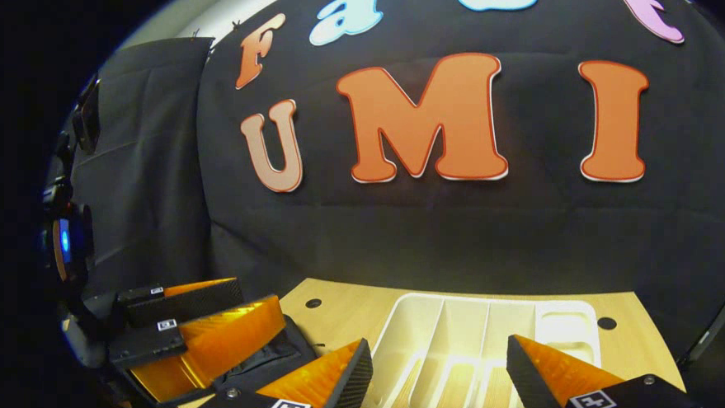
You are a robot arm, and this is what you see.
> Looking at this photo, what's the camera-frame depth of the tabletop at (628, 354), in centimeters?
23.7 centimeters.
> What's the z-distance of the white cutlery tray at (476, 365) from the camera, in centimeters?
40.3 centimeters.
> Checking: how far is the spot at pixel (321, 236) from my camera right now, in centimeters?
80.8 centimeters.
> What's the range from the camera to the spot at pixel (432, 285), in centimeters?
68.4 centimeters.
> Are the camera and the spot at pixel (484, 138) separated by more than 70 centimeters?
No.
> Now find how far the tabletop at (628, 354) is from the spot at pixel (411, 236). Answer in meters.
0.632 meters.
